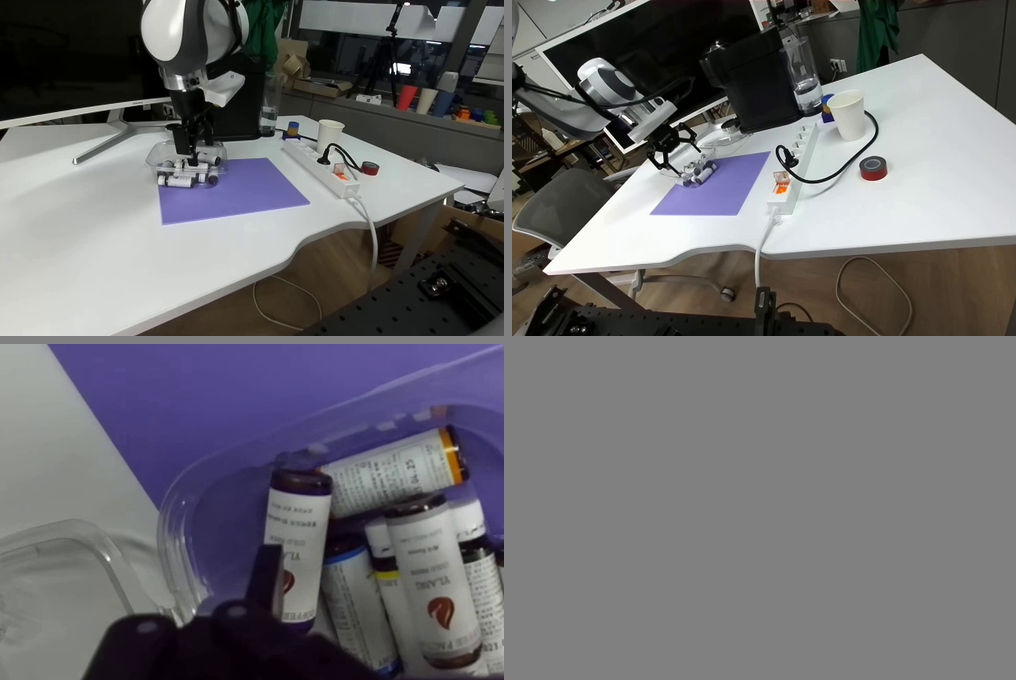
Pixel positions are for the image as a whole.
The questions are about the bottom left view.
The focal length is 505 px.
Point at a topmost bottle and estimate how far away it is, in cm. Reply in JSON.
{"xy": [438, 581], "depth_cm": 18.5}
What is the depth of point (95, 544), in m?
0.26
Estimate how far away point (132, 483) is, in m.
0.25
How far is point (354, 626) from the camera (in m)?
0.21
